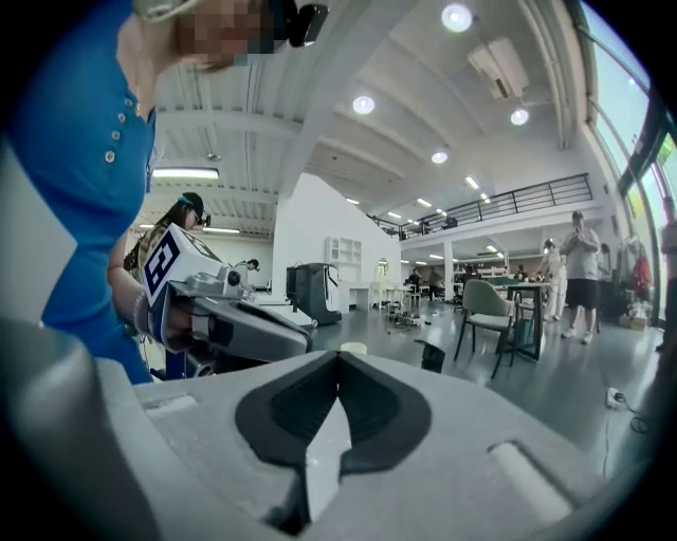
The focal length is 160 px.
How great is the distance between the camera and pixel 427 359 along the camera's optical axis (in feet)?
0.84

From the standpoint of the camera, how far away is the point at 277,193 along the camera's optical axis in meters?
3.11

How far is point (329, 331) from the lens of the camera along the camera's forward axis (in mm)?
2354

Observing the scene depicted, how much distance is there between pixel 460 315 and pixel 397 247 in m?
3.12

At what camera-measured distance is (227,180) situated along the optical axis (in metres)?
2.36

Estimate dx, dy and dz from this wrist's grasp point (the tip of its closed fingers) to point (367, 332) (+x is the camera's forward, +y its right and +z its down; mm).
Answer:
(2228, 416, 874)

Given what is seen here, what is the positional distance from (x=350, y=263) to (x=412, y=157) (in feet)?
18.59

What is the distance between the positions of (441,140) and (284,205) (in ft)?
20.57

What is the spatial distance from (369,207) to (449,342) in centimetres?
827.9

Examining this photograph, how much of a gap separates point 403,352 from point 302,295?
177.5 cm

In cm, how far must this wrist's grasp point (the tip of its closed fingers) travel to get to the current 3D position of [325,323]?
277.4

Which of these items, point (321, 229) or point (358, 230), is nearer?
point (321, 229)

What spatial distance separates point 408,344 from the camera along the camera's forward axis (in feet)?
5.89

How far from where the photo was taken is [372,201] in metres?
8.48

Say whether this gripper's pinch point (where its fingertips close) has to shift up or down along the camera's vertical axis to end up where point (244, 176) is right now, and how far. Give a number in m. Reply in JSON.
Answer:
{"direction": "up", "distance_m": 1.794}

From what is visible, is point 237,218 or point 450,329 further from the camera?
point 237,218

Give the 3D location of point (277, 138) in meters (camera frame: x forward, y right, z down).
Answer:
(1.648, -0.831, -1.753)

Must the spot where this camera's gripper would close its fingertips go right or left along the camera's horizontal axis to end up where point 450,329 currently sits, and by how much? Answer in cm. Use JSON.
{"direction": "right", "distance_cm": 183.1}

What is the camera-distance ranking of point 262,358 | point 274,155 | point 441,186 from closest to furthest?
point 262,358 < point 274,155 < point 441,186

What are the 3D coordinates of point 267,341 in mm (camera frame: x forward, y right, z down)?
(110, -57, 54)

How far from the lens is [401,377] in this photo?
6.1 cm

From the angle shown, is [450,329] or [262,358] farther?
[450,329]

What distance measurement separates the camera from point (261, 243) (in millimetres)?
5109

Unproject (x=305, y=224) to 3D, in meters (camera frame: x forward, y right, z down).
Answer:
(3.653, -0.851, -1.133)

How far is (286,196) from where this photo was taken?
2.82 meters

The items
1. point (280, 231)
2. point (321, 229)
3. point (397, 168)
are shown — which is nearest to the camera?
point (280, 231)

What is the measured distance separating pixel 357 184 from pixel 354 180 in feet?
1.16
